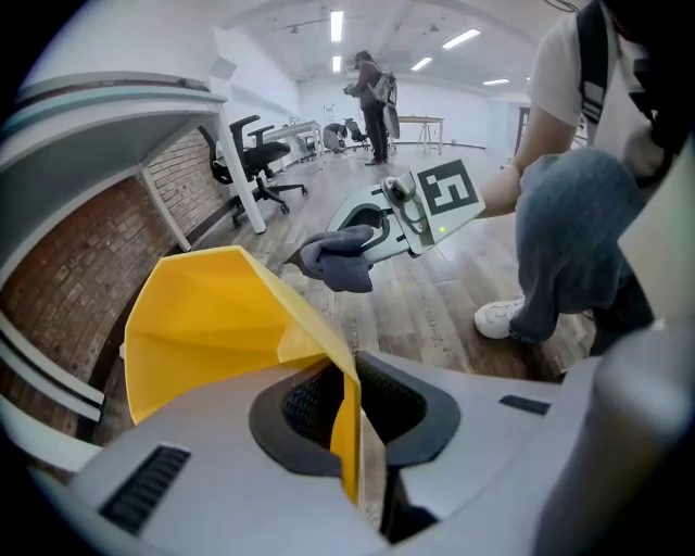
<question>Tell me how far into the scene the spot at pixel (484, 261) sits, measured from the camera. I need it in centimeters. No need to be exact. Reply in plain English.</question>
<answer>Roughly 51 centimeters from the viewpoint.</answer>
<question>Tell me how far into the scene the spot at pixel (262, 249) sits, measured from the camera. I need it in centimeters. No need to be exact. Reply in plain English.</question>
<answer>Roughly 77 centimeters from the viewpoint.</answer>
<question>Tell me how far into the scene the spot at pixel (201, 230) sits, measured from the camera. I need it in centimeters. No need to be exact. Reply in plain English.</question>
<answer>Roughly 113 centimeters from the viewpoint.</answer>
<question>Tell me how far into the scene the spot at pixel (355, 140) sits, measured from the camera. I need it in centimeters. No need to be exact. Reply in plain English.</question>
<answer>Roughly 363 centimeters from the viewpoint.</answer>
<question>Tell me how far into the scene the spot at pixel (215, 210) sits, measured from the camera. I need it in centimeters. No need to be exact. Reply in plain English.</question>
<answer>Roughly 131 centimeters from the viewpoint.</answer>
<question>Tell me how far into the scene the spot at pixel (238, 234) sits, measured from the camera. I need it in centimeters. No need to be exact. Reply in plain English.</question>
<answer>Roughly 97 centimeters from the viewpoint.</answer>
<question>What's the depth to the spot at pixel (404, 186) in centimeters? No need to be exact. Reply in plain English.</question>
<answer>The spot at pixel (404, 186) sits about 16 centimeters away.</answer>
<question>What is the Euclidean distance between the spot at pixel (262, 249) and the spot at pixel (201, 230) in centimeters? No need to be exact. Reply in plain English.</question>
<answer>My estimate is 95 centimeters.</answer>
